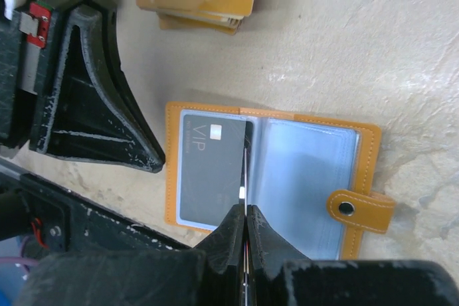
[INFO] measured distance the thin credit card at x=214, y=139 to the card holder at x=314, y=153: 7.3 centimeters.
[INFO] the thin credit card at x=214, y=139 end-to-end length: 8.5 centimeters.
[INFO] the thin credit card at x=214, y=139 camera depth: 21.5 centimeters.
